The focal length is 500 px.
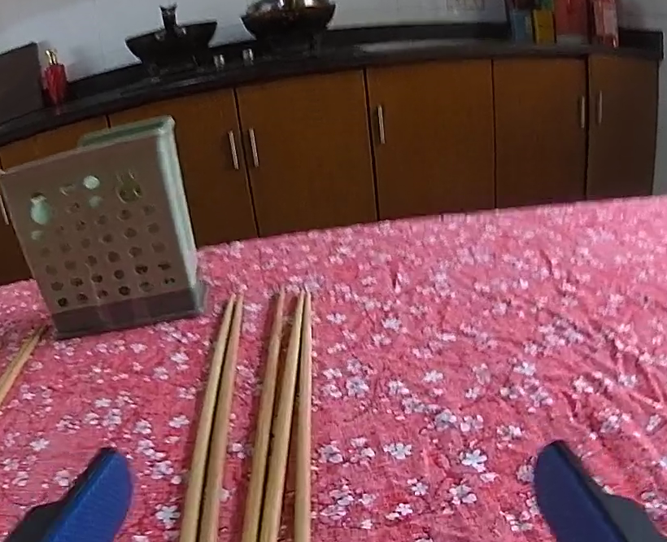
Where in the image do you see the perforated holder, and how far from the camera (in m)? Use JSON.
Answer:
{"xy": [107, 233], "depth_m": 0.345}

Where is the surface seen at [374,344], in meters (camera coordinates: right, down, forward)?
(0.027, 0.048, 0.329)

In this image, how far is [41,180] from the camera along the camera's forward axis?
31.3 centimetres

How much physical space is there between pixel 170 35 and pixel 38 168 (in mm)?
1334

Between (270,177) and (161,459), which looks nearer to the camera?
(161,459)

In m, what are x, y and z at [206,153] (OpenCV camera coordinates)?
(-0.381, -0.357, 1.455)

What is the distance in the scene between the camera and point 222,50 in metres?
1.612

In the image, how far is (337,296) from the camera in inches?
15.49

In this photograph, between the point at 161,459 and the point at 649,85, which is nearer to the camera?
the point at 161,459

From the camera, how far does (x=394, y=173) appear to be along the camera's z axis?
159.0 cm

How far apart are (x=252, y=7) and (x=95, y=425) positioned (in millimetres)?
1627

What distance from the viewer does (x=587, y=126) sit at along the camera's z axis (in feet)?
5.329

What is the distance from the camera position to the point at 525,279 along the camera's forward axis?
0.388 meters

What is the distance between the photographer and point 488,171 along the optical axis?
1641 millimetres

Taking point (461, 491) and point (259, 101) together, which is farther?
point (259, 101)

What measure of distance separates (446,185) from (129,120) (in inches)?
40.50

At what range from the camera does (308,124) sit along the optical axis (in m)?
1.480

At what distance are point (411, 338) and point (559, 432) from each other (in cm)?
12.3
